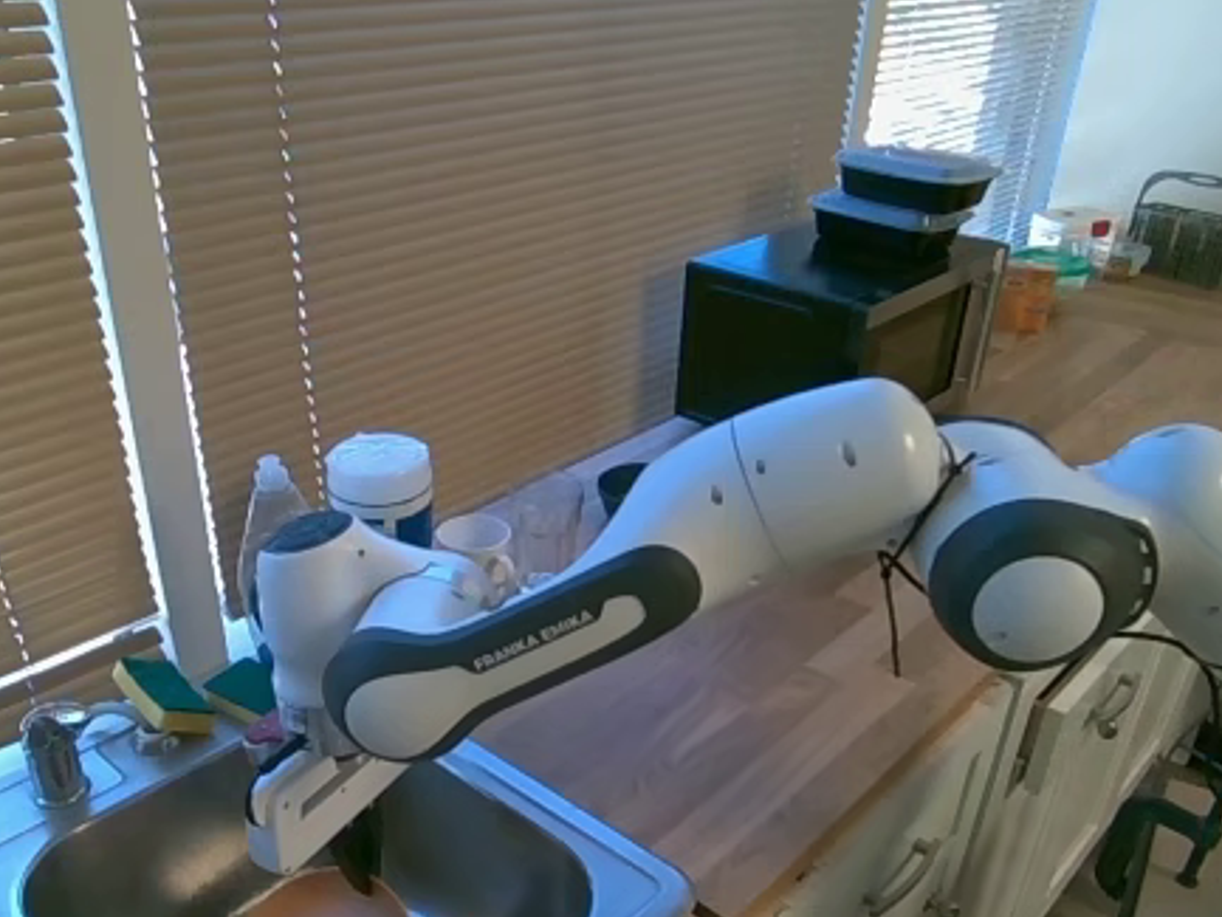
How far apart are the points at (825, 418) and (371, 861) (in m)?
0.536
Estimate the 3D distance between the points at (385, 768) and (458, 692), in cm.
24.4
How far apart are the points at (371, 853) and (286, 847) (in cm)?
12.9
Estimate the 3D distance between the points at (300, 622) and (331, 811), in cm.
17.4
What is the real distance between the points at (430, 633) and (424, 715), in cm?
5.3
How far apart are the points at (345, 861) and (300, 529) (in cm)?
30.8
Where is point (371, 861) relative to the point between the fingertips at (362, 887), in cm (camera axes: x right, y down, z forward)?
0.9, -2.7, -1.8
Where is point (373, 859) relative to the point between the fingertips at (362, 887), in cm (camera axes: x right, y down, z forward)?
1.1, -2.8, -1.5
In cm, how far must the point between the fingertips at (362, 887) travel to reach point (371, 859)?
3.6
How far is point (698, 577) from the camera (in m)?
0.708
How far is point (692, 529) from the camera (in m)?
0.705
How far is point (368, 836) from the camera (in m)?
0.959
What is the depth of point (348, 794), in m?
0.910
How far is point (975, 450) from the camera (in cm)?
71.4
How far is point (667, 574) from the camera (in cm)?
69.5
